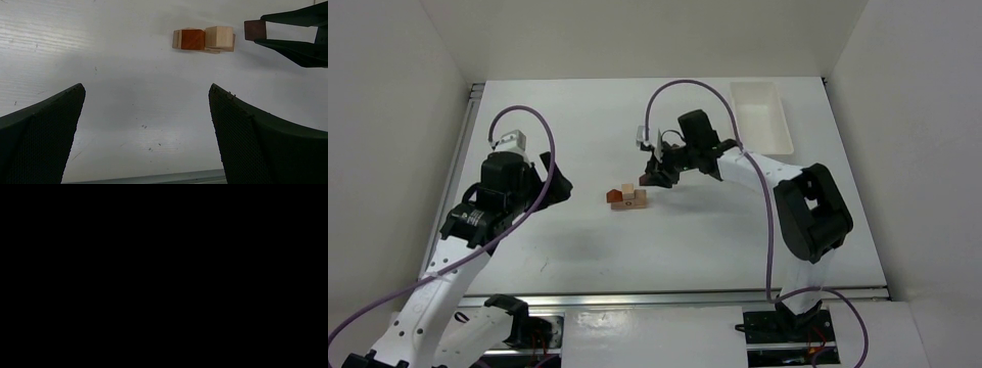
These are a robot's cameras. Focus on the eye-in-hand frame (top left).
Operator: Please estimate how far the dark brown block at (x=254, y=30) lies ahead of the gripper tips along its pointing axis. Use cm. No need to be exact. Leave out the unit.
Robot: 15
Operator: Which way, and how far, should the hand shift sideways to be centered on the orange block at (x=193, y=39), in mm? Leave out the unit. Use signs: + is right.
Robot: +62
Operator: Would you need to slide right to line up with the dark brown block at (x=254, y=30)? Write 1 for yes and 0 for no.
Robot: 1
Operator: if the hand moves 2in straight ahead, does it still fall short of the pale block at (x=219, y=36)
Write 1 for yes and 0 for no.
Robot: 1
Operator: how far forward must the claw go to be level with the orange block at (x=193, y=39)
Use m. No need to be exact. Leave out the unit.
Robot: 0.14
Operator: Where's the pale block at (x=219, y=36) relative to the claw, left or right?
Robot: right
